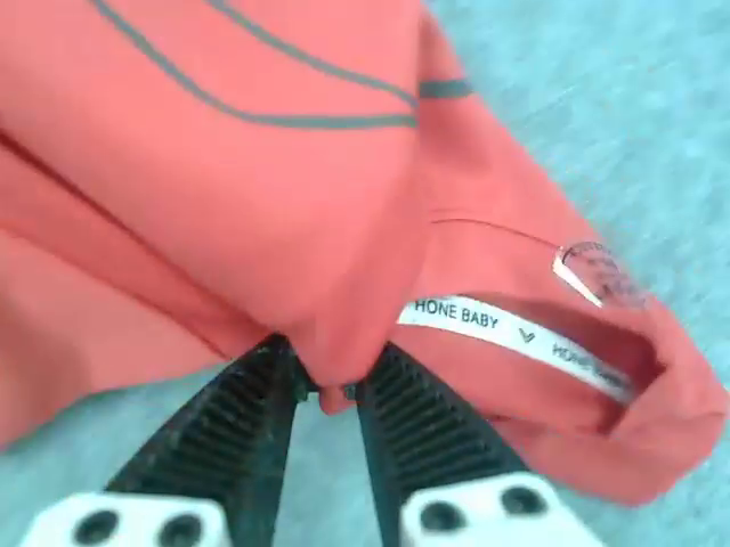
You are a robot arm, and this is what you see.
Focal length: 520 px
closer one? the point at (546,228) / the point at (324,517)
Answer in a sentence.
Comparing the point at (546,228) with the point at (324,517), the nearer to the camera is the point at (546,228).
What is the distance between the camera and the point at (707,34)? Answer in a sentence.
The distance between the lens and the point at (707,34) is 6.0 in.
For my depth test, please say which of the point at (406,320) and the point at (387,464) is the farther object. Answer in a sentence.
Between the point at (406,320) and the point at (387,464), the one lying at greater depth is the point at (406,320).
